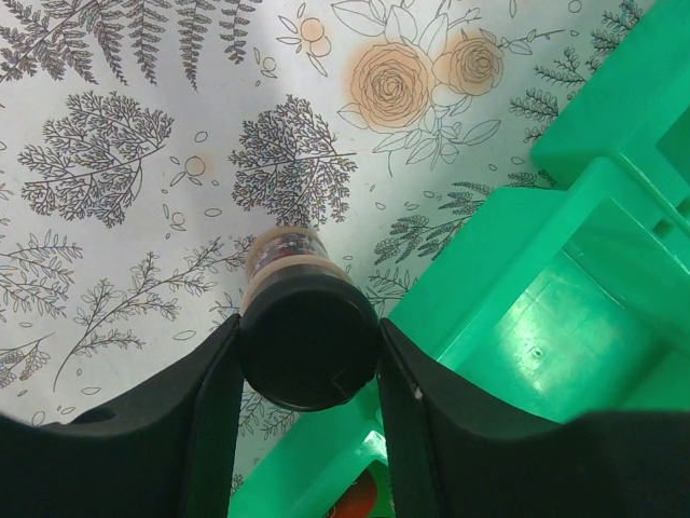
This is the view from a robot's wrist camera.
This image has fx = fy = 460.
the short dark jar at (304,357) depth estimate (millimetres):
125
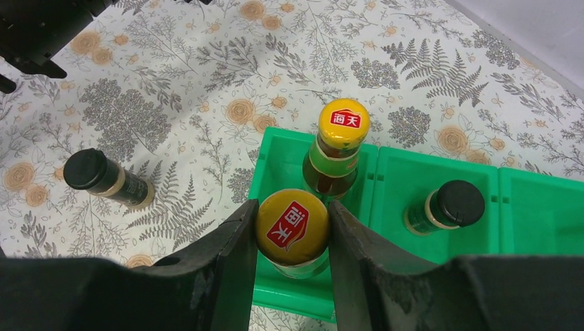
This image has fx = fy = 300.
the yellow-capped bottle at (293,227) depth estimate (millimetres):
123
